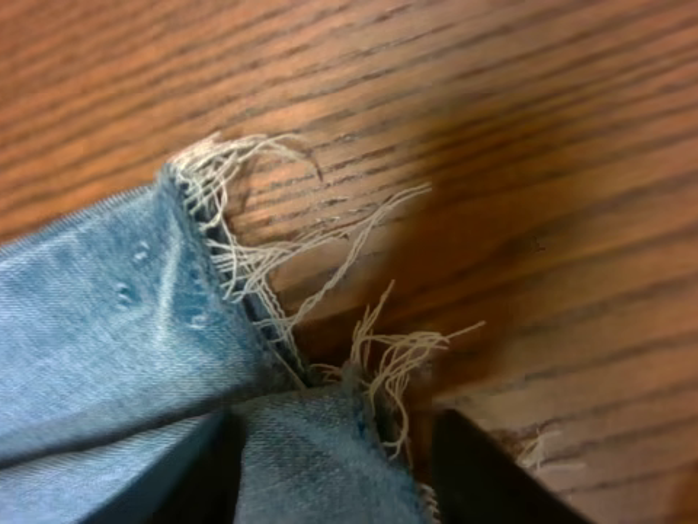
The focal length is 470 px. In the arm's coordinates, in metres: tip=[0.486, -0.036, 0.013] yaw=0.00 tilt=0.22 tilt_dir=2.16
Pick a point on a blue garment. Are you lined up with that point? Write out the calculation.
Blue garment: at (58, 357)
Going straight down, the gripper lands at: (339, 406)
Error right in the picture ≈ -0.074 m
Error up in the picture ≈ 0.002 m
Picture right, in the arm's axes = (cos(yaw), sin(yaw)) = (cos(0.00), sin(0.00)) = (1.000, 0.000)
Picture up, in the arm's axes = (-sin(yaw), cos(yaw)) = (0.000, 1.000)
Move = error right * picture right + error up * picture up = -0.074 * (1.000, 0.000) + 0.002 * (0.000, 1.000) = (-0.074, 0.002) m
Goal = tip + move = (0.486, -0.036) + (-0.074, 0.002) = (0.412, -0.034) m
Length of the move = sqrt((-0.074)^2 + 0.002^2) = 0.074 m
Lined up (within 0.02 m)? 0.074 >= 0.02, so no
